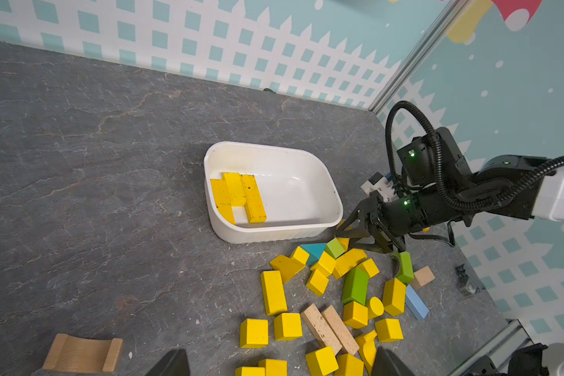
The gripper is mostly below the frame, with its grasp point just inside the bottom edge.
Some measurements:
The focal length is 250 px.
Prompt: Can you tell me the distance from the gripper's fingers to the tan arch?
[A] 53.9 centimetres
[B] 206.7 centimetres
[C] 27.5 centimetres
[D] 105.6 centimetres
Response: [C]

